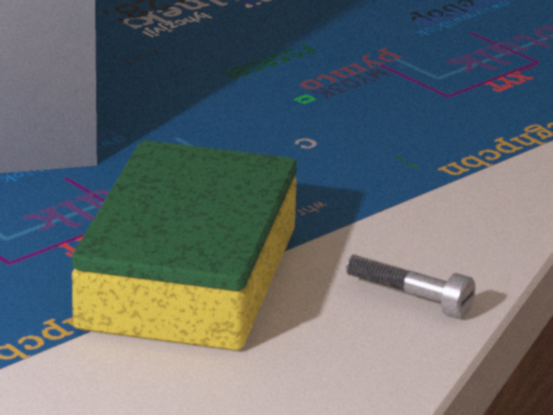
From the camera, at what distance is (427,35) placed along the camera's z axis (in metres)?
1.007

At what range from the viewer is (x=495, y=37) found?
3.304 ft

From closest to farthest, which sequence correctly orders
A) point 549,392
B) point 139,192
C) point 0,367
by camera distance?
point 0,367 → point 139,192 → point 549,392

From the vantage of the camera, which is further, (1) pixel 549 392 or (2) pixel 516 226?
(1) pixel 549 392

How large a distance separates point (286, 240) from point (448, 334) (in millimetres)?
79

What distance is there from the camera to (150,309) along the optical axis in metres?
0.762

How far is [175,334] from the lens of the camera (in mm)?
765

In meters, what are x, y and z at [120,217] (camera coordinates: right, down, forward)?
(-0.055, 0.003, 0.784)

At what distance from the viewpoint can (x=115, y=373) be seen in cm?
75.1

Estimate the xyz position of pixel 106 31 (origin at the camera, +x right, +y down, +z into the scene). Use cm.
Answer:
(-7.6, -7.8, 100.1)

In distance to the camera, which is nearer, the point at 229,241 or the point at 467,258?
the point at 229,241

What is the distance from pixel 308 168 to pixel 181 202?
105 millimetres

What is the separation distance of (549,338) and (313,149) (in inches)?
53.26

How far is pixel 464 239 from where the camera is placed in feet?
2.756

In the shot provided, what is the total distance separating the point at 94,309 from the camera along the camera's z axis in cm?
76.7

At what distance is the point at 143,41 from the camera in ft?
3.257

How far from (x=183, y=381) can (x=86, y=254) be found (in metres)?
0.055
